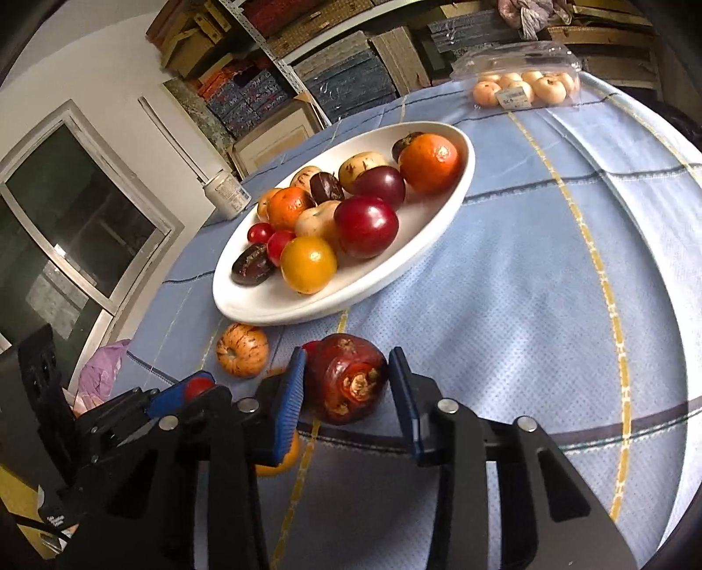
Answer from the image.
range delta the spot at pixel (134, 273) minus the dark red fruit at (347, 379) - 98.1 cm.
range delta the spot at pixel (240, 99) minus the spot at pixel (474, 181) - 102.8 cm.
range delta the spot at pixel (317, 101) minus the spot at pixel (215, 219) - 57.0 cm.
